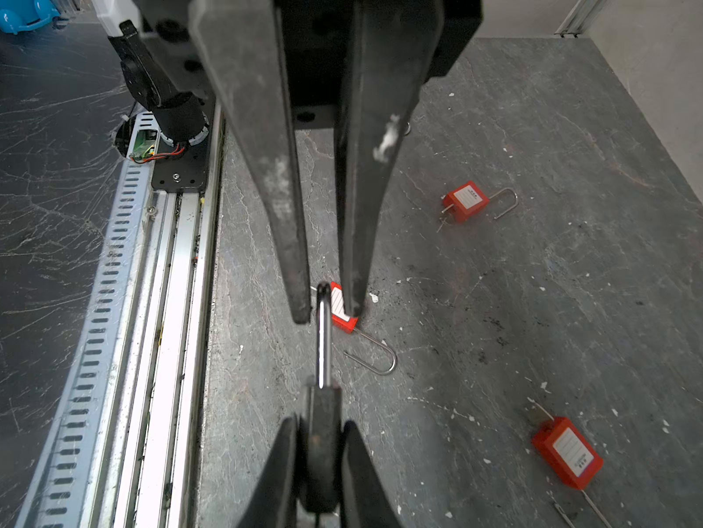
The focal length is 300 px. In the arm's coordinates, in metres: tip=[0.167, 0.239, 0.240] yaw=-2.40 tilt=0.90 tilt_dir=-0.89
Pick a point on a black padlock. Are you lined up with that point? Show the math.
Black padlock: pixel (319, 450)
Where the gripper would land, going straight down: (315, 433)
Offset right in the image ≈ 0.000 m
Offset up in the image ≈ -0.003 m
Image right, in the arm's axes = (cos(yaw), sin(yaw)) = (cos(-2.40), sin(-2.40)) = (-0.737, -0.675)
Image up, in the arm's axes = (-sin(yaw), cos(yaw)) = (0.675, -0.737)
Move = offset right × image right + offset up × image up = 0.000 × (-0.737, -0.675) + (-0.003) × (0.675, -0.737) = (-0.002, 0.002) m
Target = tip + move = (0.167, 0.239) + (-0.002, 0.002) = (0.165, 0.241) m
Length of the move = √((-0.002)² + 0.002²) = 0.003 m
Lined up (within 0.02 m)? 0.003 < 0.02, so yes
